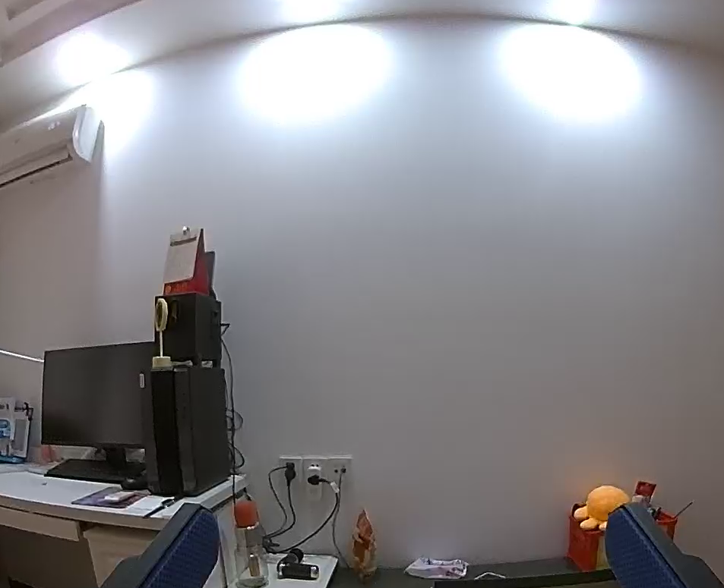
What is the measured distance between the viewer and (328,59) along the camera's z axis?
69.57 inches

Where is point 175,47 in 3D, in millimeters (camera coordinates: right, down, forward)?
(-888, -1187, 1864)

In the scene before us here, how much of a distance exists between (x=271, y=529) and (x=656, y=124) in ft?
7.103

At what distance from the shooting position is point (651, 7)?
4.847ft

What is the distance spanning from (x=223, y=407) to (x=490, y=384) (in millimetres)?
867

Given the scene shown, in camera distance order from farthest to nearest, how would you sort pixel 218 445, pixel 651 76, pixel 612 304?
pixel 651 76 > pixel 612 304 > pixel 218 445

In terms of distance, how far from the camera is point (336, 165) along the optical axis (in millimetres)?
1659

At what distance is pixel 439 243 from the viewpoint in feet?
5.124

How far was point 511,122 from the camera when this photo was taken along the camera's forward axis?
1.630 m

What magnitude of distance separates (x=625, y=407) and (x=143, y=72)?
2492 millimetres

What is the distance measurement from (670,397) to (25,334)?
2.646 meters

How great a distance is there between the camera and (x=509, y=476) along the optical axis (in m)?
1.390

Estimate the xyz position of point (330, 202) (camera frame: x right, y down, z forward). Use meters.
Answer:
(-0.112, -0.325, 1.631)

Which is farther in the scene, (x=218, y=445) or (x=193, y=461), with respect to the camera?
(x=218, y=445)

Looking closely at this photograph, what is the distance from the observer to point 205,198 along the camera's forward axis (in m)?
1.695

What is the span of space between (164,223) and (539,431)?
1561 millimetres

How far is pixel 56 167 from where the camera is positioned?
1.779 m

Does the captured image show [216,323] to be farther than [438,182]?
No

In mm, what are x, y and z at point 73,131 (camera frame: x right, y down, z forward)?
(-1258, -756, 1679)

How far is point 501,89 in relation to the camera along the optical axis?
5.455ft

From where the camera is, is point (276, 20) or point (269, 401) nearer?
point (269, 401)

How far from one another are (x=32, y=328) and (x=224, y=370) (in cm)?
102.3

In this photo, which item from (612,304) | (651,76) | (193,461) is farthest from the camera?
(651,76)
